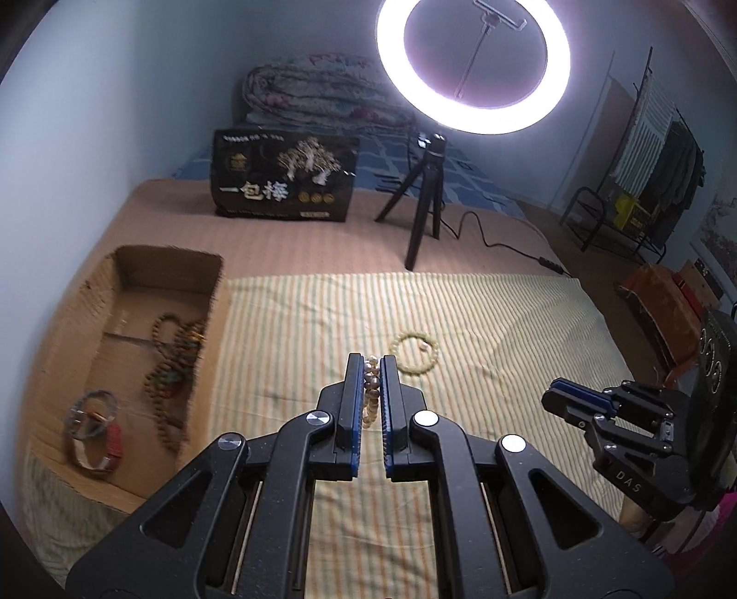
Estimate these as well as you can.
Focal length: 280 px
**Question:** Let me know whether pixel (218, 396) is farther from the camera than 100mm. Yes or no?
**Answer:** Yes

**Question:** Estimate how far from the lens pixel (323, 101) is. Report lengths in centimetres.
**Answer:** ~89.1cm

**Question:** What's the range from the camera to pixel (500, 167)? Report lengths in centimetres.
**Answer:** ~160.6cm

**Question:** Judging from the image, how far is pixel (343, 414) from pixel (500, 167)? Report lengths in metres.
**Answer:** ~1.955m

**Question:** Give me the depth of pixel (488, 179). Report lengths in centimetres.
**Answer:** ~92.8cm

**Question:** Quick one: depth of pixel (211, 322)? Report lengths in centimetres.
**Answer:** ~21.3cm

